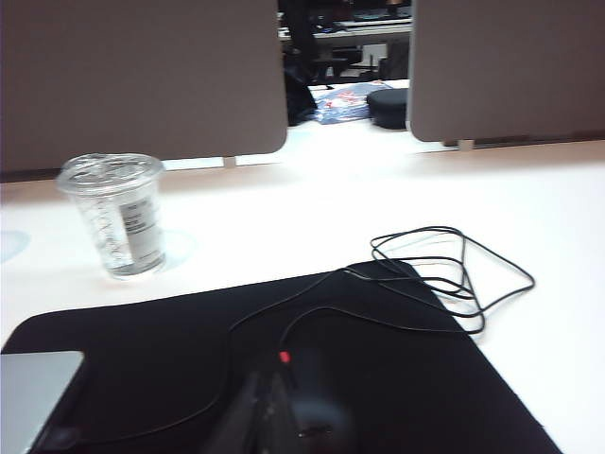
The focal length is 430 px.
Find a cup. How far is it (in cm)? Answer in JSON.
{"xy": [112, 188], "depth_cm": 37.2}
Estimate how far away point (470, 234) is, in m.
0.48
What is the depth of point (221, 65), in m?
0.65
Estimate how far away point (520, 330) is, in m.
0.34
